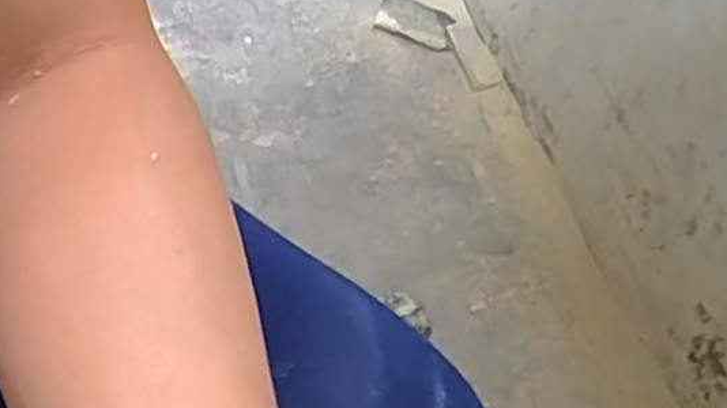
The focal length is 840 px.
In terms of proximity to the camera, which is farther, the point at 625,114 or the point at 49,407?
the point at 625,114

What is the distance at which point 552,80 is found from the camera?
1.07 m

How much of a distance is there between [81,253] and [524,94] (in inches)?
38.28

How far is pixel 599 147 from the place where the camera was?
3.188ft

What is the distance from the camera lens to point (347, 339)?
0.27m

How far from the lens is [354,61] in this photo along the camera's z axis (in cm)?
121.6

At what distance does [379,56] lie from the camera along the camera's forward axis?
4.035 feet

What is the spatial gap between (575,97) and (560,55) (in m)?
0.06

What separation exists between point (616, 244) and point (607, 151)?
0.10 meters

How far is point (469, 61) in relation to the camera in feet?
4.08

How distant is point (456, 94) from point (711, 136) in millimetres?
457

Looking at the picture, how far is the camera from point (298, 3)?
50.17 inches

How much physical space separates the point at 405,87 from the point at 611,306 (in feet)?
1.40

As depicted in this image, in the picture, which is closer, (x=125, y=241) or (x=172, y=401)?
(x=172, y=401)

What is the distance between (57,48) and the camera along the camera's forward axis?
0.849 ft

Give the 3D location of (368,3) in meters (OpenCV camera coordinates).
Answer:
(0.004, -0.308, 1.292)

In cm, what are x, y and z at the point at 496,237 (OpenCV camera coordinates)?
(15.4, 3.9, 102.2)

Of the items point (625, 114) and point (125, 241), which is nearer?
point (125, 241)

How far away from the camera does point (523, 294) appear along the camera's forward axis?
0.98 meters

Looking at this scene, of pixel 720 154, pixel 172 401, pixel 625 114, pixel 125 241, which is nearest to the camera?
pixel 172 401

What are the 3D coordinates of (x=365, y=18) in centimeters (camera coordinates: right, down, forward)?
(0.0, -28.3, 127.9)

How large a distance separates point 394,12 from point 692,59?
1.819 feet

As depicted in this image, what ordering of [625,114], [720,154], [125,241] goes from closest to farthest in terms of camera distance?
[125,241]
[720,154]
[625,114]
